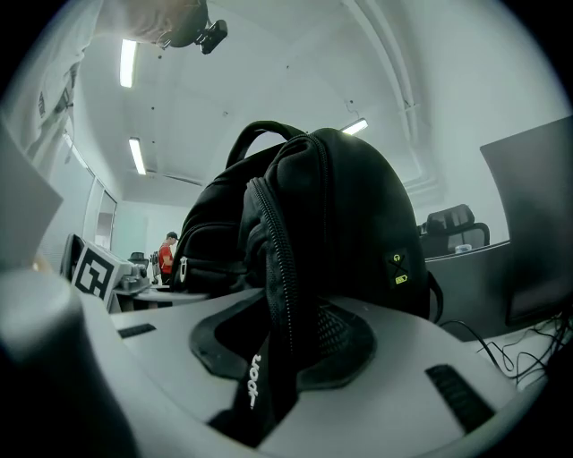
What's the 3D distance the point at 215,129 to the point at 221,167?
1.29 m.
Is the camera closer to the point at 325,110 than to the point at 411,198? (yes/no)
Yes.
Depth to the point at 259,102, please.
1.72 m.
